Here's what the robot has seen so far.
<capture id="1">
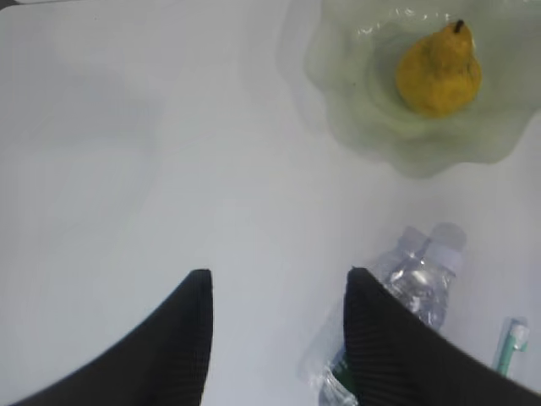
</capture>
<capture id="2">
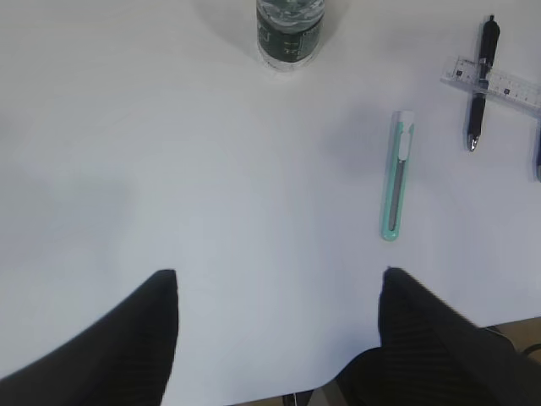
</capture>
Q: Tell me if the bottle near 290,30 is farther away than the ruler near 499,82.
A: no
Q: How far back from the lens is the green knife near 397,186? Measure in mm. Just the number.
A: 401
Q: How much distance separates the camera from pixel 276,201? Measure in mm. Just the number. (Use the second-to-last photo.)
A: 418
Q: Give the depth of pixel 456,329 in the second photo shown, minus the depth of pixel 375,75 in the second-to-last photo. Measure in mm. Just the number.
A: -339
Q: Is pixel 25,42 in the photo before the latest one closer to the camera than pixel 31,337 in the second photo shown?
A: no
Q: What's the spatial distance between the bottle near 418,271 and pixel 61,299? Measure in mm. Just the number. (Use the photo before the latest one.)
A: 355
